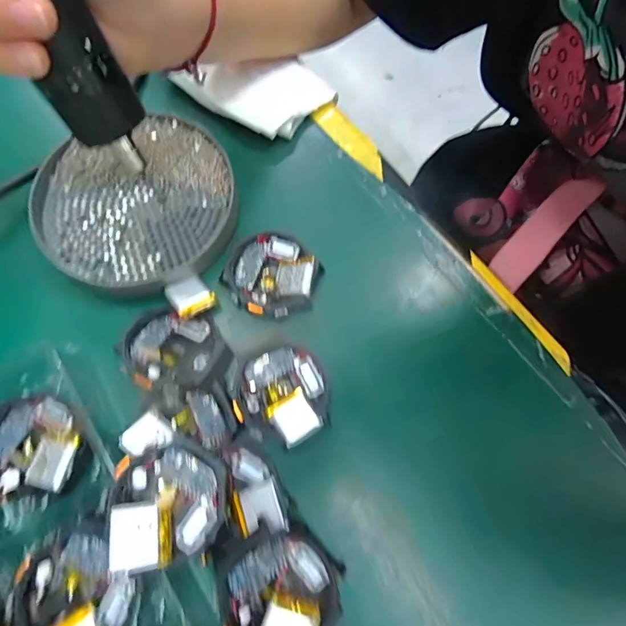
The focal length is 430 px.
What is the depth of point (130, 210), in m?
0.246
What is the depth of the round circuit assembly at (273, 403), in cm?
21.7
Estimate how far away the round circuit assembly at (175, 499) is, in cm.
18.4
